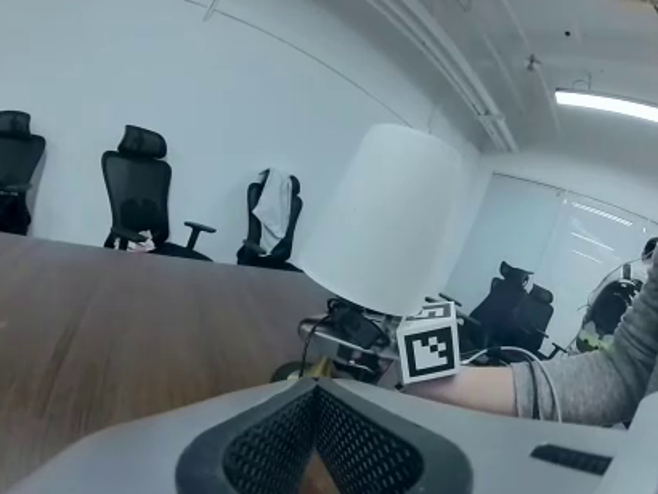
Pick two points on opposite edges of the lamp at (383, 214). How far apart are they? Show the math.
Actual size ≈ 13.0 cm
Opposite edges: (335, 188), (447, 249)
Size in the image = √((447 - 335)² + (249 - 188)²) = 128 px
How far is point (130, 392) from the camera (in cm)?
24.7
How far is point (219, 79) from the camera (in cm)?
141.8
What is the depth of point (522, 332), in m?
1.96
